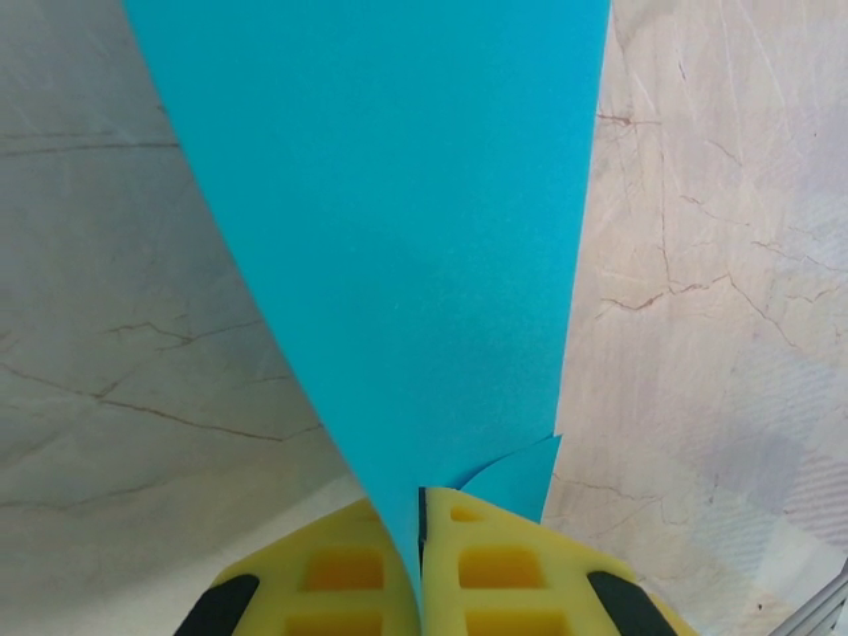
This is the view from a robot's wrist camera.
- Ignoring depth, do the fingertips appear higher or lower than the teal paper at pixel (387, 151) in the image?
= Lower
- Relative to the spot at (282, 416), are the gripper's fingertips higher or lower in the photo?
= Lower
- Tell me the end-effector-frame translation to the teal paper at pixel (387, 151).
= 0.6 cm to the left / 5.9 cm up / 2.4 cm forward
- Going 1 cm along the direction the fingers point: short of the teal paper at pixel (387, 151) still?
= Yes
